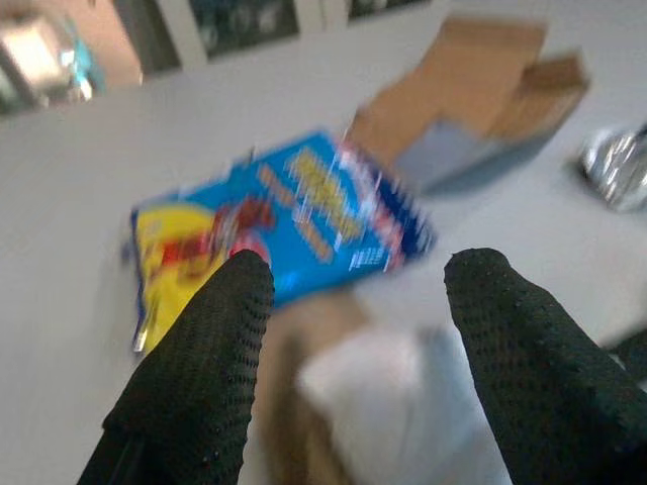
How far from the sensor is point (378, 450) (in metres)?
0.14

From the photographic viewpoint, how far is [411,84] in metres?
0.36

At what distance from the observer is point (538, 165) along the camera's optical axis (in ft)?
0.83

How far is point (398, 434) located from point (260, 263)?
0.08 m

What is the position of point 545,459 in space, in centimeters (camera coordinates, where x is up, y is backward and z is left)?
(-3.2, -6.2, -3.2)

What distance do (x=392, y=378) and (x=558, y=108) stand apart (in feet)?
0.75

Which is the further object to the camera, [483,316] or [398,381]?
[398,381]

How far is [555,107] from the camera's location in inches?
10.89

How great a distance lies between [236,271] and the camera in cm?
8.7

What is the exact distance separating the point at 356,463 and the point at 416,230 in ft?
0.34

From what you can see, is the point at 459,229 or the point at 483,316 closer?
the point at 483,316

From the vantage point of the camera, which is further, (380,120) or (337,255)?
(380,120)

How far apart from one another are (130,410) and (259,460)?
103mm

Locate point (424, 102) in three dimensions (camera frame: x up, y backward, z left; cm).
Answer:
(11.4, -32.8, -7.5)

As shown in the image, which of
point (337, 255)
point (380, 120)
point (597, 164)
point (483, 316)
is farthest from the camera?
point (380, 120)

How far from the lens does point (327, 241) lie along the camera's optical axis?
18.7 cm

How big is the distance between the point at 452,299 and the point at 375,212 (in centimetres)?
9.9

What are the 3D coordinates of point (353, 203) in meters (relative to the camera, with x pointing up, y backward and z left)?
(0.020, -0.200, -0.011)

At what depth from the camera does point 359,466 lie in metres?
0.14

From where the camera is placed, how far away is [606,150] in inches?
9.51

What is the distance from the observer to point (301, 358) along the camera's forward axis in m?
0.17

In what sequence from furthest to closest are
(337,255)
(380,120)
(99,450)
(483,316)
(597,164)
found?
(380,120), (597,164), (337,255), (483,316), (99,450)

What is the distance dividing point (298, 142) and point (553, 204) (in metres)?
0.14
